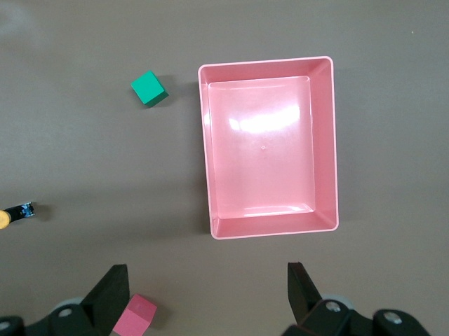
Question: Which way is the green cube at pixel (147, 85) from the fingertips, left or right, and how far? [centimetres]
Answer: 13.9 left

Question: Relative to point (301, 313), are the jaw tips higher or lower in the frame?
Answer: higher

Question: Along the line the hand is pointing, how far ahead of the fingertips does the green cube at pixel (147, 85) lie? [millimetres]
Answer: 388

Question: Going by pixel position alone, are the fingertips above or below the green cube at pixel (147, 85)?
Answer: below

